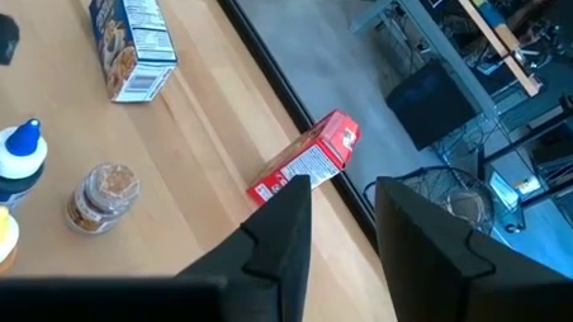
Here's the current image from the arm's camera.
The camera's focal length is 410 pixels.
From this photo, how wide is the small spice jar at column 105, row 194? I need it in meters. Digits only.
0.036

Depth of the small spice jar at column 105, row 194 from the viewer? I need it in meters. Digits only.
0.293

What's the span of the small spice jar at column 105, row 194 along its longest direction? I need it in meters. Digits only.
0.064

